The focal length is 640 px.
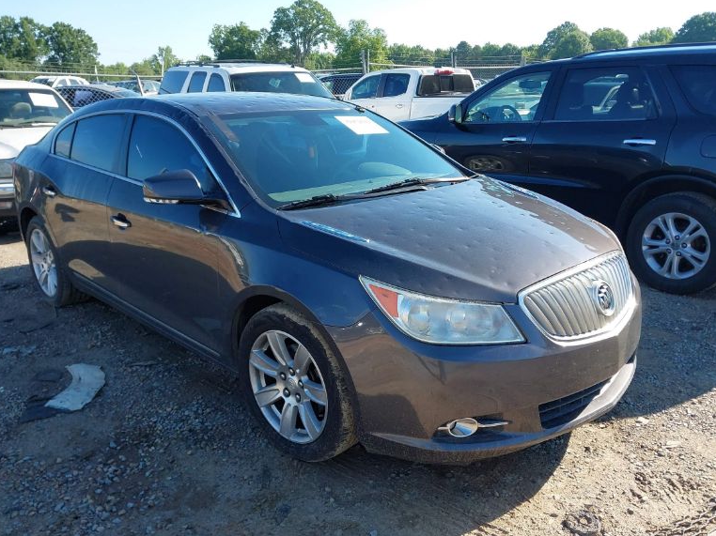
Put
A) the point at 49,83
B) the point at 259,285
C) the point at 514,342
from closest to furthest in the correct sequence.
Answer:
1. the point at 514,342
2. the point at 259,285
3. the point at 49,83

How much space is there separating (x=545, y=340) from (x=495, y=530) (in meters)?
0.82

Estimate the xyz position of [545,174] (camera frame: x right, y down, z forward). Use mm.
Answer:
(1732, -868, 5858)

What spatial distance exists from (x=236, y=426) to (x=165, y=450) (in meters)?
0.38

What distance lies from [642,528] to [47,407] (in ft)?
10.4

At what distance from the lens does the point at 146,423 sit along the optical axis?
3.46 metres

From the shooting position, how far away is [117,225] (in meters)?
4.00

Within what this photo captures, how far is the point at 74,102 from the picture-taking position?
13802 millimetres

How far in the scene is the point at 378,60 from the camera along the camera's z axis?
144 ft

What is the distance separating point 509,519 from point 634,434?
1.01 m

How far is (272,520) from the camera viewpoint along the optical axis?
268 cm

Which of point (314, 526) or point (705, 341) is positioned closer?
point (314, 526)

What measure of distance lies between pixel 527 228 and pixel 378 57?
4387cm

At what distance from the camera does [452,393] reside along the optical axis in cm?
247

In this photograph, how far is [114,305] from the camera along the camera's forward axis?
4294 millimetres

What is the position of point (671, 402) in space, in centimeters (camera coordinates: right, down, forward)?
(177, 76, 355)

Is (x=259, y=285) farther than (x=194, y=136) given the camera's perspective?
No

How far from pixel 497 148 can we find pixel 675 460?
381cm

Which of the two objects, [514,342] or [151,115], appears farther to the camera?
[151,115]

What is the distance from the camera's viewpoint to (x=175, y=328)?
371 cm

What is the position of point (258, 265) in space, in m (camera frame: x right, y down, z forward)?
(-0.47, -0.01, 3.01)

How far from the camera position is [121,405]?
3674mm

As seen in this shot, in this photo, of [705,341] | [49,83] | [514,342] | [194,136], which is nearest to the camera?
[514,342]
